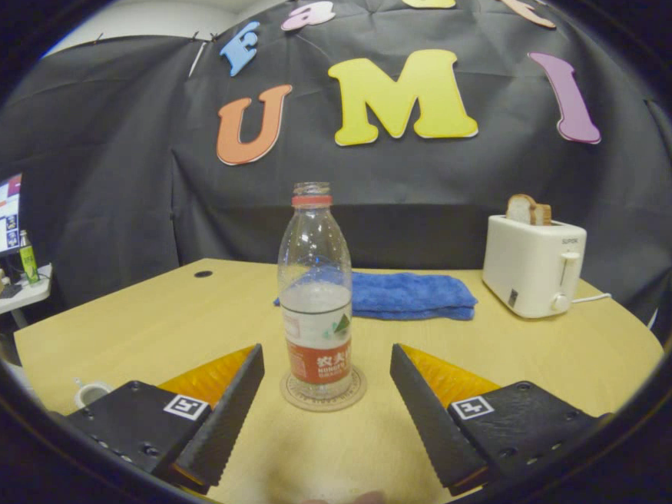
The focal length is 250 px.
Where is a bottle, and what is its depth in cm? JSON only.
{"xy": [312, 261], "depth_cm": 17.3}
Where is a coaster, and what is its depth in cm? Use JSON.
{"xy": [322, 406], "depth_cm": 19.4}
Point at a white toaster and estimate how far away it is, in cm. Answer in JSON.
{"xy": [534, 253], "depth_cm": 26.8}
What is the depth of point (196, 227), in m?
0.842
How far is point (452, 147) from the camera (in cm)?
44.6
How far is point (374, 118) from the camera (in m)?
0.508
